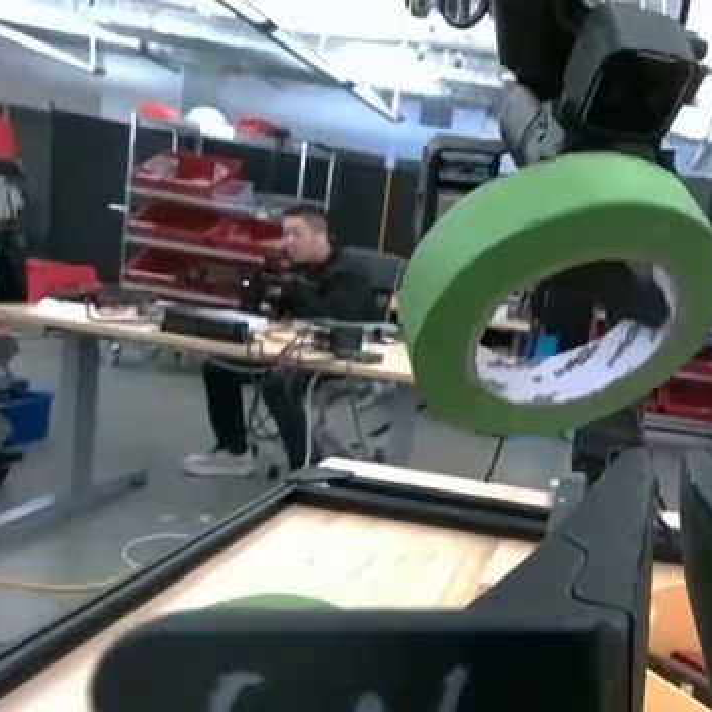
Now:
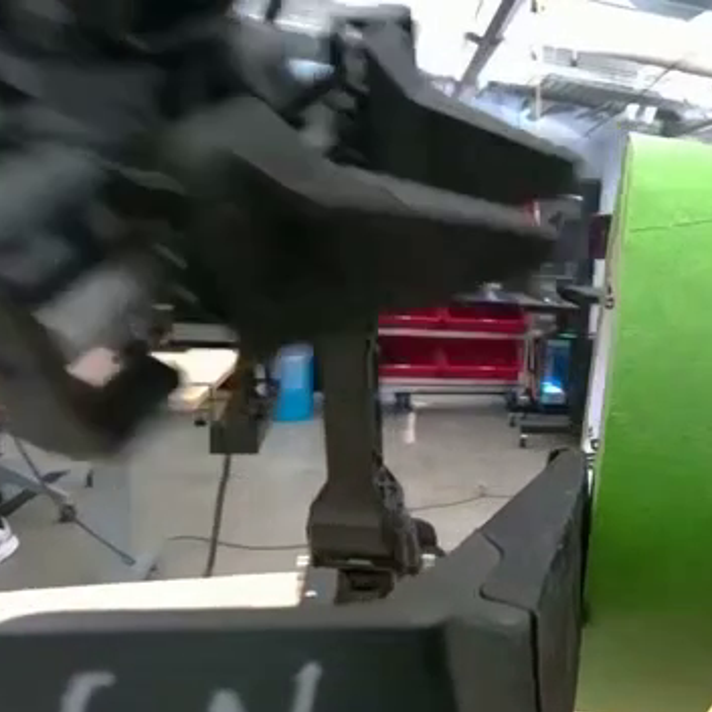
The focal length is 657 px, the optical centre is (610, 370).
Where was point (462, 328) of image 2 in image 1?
[687, 369]
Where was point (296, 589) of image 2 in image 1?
[551, 498]
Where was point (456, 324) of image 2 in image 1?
[683, 365]
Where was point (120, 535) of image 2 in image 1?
hidden
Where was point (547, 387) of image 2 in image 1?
out of view
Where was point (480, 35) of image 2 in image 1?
out of view
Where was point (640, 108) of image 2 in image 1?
out of view
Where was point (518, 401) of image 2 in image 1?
out of view
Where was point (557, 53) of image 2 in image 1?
out of view
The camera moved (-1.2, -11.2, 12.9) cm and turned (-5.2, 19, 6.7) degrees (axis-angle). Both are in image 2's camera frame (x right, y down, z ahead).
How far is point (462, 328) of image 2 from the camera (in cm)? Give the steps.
In image 1: (687, 369)
Lens distortion: small
Corrected for the turn = (687, 369) rotated by (5.2, -19, -6.7) degrees = (463, 312)
Shift in y = 312 - 328 = -16 px
Pixels from centre = 312 - 370 = -58 px
Depth = (focal length · move down - pixels from centre · move ahead) / shift = (657 · (-11.2) - (-58) · 12.9) / (-16) = (-7358.4 - (-748.2)) / (-16) = -6610.2 / (-16) = 413.1 cm
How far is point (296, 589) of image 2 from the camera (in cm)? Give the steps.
In image 1: (551, 498)
Lens distortion: small
Corrected for the turn = (551, 498) rotated by (5.2, -19, -6.7) degrees = (332, 465)
Shift in y = 465 - 589 = -124 px
Pixels from centre = 465 - 370 = 95 px
Depth = (focal length · move down - pixels from centre · move ahead) / shift = (657 · (-11.2) - 95 · 12.9) / (-124) = (-7358.4 - 1225.5) / (-124) = -8583.9 / (-124) = 69.2 cm
